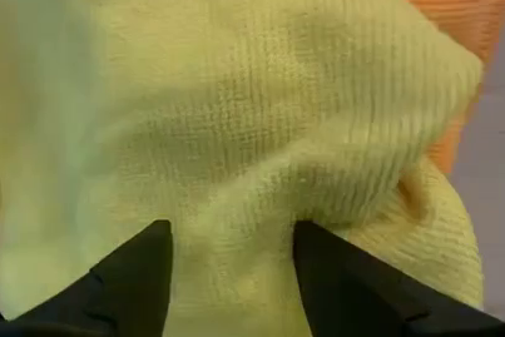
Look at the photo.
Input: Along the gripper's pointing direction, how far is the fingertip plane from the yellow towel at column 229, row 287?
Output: 0.2 inches
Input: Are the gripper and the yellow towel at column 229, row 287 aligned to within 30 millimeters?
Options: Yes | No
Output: Yes
